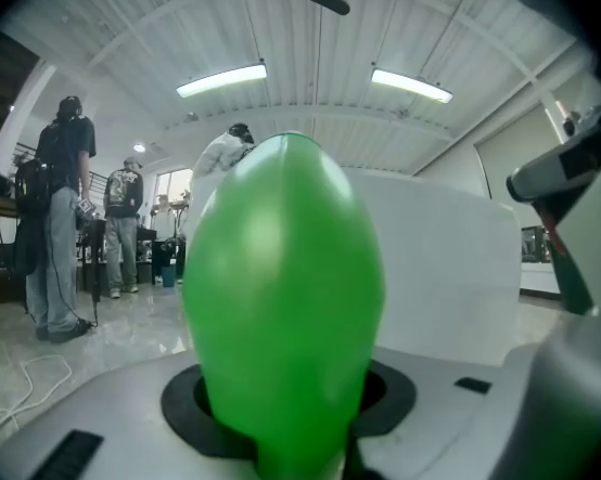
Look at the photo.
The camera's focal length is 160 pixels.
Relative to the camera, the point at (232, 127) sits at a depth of 1.18 meters.
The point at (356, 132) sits 2.99 meters from the camera.
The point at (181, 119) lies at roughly 2.26 meters from the camera.
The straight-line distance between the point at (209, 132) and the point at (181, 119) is 0.60 meters.
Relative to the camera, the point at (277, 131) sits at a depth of 3.01 meters.
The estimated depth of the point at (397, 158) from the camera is 3.72 meters.
